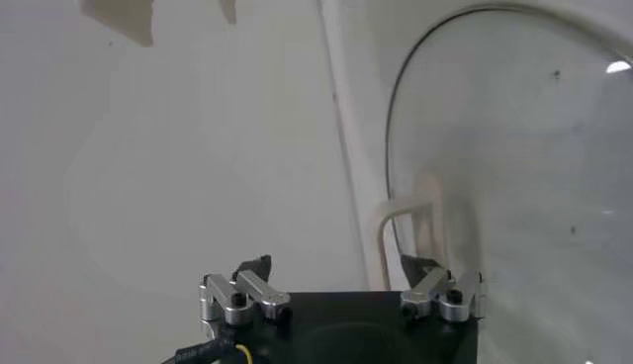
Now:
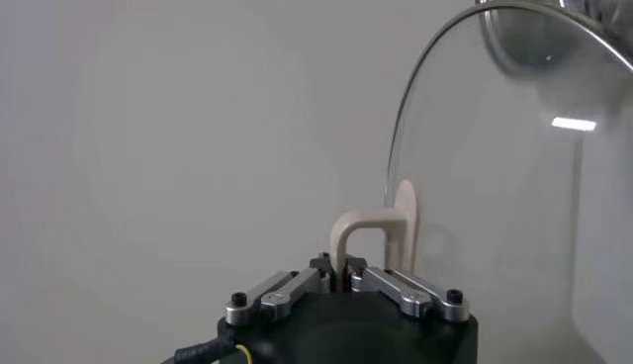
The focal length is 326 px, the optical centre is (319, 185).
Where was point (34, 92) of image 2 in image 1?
out of view
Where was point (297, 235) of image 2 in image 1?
[57, 274]
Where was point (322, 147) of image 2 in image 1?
[68, 159]
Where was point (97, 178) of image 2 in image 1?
out of view
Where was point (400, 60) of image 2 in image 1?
[141, 51]
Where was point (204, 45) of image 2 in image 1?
out of view
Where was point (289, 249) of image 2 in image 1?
[49, 294]
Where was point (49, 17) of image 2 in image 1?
out of view
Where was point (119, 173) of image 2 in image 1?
out of view
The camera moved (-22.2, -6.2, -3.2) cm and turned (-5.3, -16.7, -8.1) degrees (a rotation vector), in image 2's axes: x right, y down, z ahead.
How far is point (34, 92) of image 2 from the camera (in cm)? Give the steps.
In image 1: out of view, so can't triangulate
Depth ≈ 66.1 cm
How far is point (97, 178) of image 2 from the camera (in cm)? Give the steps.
In image 1: out of view, so can't triangulate
Depth ≈ 69.2 cm
